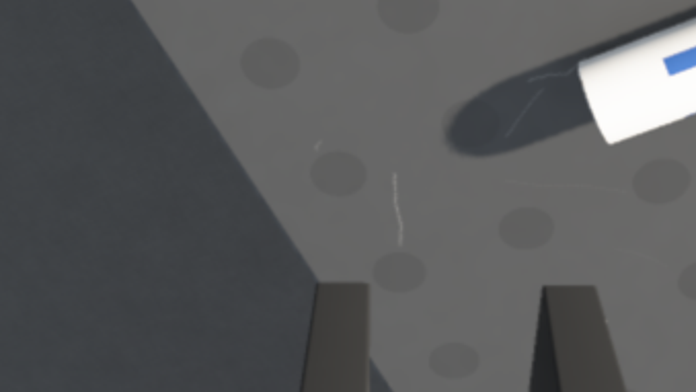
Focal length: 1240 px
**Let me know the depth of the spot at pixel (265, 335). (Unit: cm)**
Approximately 148.6cm

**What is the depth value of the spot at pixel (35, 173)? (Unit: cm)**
Approximately 135.0cm

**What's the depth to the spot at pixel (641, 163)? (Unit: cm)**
Approximately 28.4cm

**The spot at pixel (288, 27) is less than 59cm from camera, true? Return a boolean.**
True

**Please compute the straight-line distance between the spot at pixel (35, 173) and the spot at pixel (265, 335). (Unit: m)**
Approximately 0.336m

